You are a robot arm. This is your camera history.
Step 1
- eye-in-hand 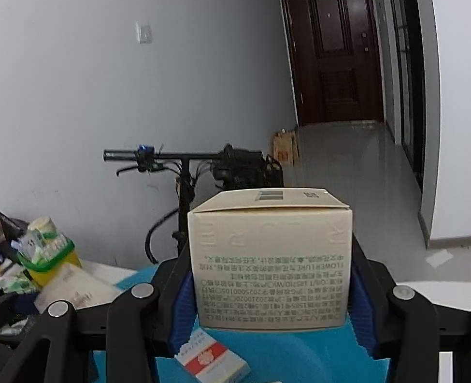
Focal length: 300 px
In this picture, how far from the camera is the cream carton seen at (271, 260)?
The cream carton seen at (271, 260) has a depth from the camera of 0.09 m.
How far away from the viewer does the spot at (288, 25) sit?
The camera sees the spot at (288, 25) at a depth of 3.45 m.
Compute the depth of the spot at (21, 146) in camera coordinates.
The estimated depth of the spot at (21, 146) from the camera is 0.70 m.
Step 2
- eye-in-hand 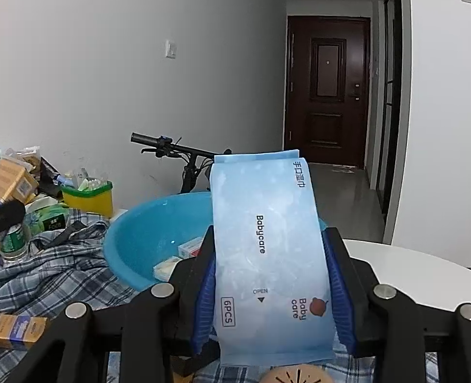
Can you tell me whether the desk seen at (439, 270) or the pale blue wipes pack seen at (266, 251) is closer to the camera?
Comparing how far the desk seen at (439, 270) and the pale blue wipes pack seen at (266, 251) are from the camera, the nearer is the pale blue wipes pack.
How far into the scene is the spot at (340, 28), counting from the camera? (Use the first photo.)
Relative to the camera, the spot at (340, 28) sits at a depth of 3.20 m.
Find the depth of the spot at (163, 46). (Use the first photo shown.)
The depth of the spot at (163, 46) is 1.29 m.
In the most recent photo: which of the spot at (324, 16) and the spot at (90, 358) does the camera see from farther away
Checking the spot at (324, 16) against the spot at (90, 358), the farther from the camera turns out to be the spot at (324, 16).
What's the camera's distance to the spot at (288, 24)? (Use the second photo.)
The spot at (288, 24) sits 3.74 m from the camera.
